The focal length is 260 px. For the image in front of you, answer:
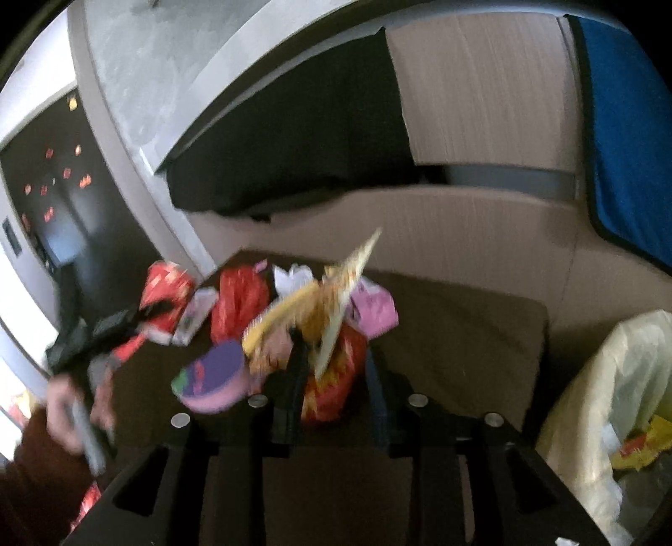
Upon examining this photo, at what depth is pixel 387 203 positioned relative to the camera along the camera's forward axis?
10.53 inches

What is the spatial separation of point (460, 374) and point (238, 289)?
0.836 ft

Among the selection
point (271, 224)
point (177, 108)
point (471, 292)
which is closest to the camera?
point (471, 292)

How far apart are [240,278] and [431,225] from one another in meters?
0.228

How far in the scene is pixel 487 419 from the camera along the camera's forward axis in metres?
0.063

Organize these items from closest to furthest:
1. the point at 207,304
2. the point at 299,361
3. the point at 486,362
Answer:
1. the point at 299,361
2. the point at 486,362
3. the point at 207,304

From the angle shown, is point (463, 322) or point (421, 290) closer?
point (463, 322)

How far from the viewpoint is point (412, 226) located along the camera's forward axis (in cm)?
26.6

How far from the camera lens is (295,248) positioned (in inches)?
17.56

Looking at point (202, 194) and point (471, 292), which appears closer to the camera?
point (471, 292)

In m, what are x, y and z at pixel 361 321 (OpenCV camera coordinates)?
(0.026, 0.035, 0.249)

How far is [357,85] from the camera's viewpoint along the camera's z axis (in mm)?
172

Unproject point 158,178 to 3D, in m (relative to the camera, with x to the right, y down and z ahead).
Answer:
(-0.566, -0.346, 0.640)

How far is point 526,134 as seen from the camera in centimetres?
12.8

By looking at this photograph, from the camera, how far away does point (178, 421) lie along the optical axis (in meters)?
0.064

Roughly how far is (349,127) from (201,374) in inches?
11.82

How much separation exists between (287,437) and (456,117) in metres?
0.229

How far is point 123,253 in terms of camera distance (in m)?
1.620

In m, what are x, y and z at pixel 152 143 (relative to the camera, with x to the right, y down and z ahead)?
(-0.588, -0.459, 0.584)

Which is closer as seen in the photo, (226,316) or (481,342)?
(481,342)

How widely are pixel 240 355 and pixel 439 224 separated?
24.8cm

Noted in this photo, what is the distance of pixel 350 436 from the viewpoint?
7.38 inches

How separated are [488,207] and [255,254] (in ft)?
1.481
